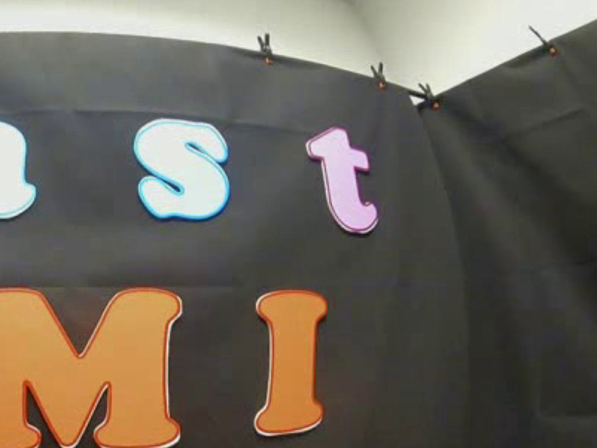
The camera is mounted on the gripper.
Point column 115, row 356 lies at roughly 737 millimeters from the camera.
By my estimate, point column 289, row 43 is 1393 millimeters from the camera.
Point column 340, row 131 has a depth from the camera of 1208 millimeters.
Between point column 232, row 198 and point column 341, row 155, the object deeper in the scene is point column 341, row 155.
The distance between the lens and point column 112, row 148 is 900 millimeters.
Measured from the camera, point column 463, row 276 is 1238 millimeters away.
